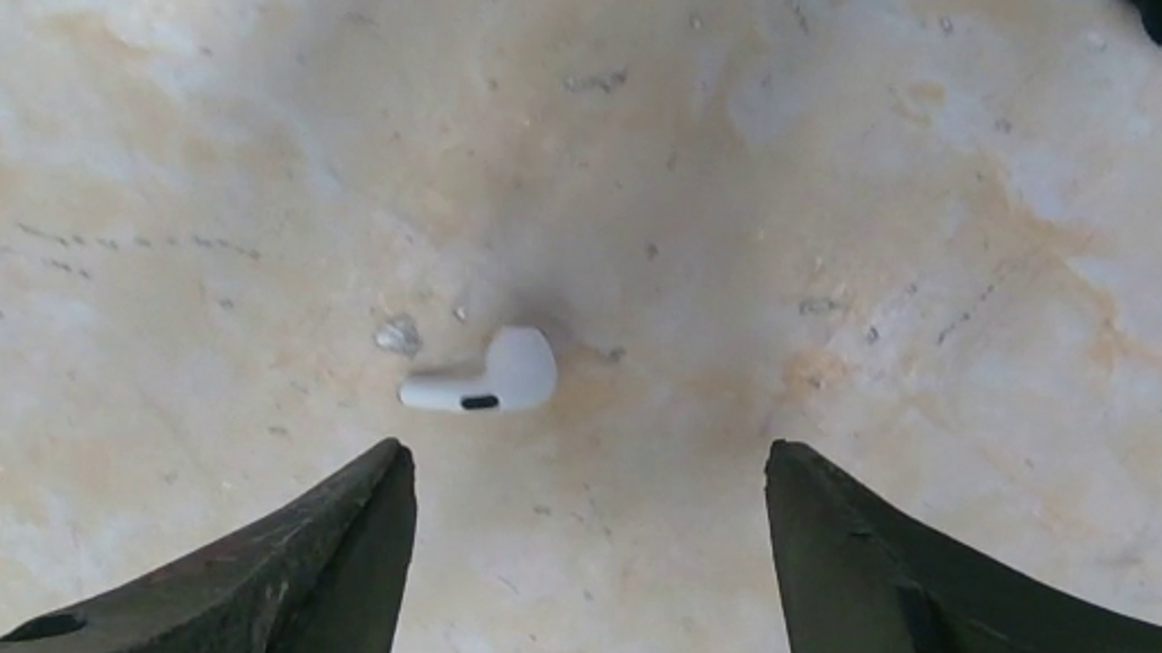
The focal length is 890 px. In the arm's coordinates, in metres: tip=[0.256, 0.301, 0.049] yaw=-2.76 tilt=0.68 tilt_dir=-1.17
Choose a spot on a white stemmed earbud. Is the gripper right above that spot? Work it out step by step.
White stemmed earbud: pixel (521, 372)
Spot straight below the gripper: (602, 399)
Gap right in the picture ~ -0.016 m
Gap up in the picture ~ 0.006 m
Picture right, in the arm's axes = (cos(yaw), sin(yaw)) = (cos(-2.76), sin(-2.76)) = (-0.928, -0.372)
Picture up, in the arm's axes = (-sin(yaw), cos(yaw)) = (0.372, -0.928)
Move = gap right * picture right + gap up * picture up = -0.016 * (-0.928, -0.372) + 0.006 * (0.372, -0.928) = (0.017, 0.000) m
Goal = tip + move = (0.256, 0.301) + (0.017, 0.000) = (0.273, 0.301) m
Length of the move = sqrt(0.017**2 + 0.000**2) = 0.017 m
Lined up (within 0.02 m)? 0.017 < 0.02, so yes
